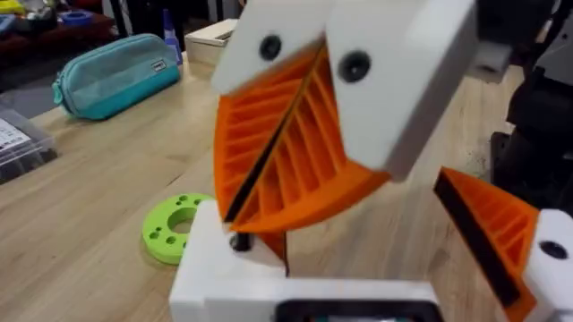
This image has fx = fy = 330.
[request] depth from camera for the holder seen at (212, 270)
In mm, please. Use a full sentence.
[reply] The holder seen at (212, 270) is at a depth of 96 mm.
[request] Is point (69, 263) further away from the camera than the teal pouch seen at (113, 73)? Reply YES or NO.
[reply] NO
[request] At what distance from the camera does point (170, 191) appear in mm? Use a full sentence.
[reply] The image puts point (170, 191) at a depth of 418 mm.
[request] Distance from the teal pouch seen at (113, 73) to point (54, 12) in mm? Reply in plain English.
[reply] Straight-line distance, point (54, 12) to the teal pouch seen at (113, 73): 1051 mm.
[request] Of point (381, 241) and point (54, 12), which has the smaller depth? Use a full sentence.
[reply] Between point (381, 241) and point (54, 12), the one closer to the camera is point (381, 241).
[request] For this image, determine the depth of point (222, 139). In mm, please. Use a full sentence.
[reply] From the viewpoint of this photo, point (222, 139) is 164 mm away.
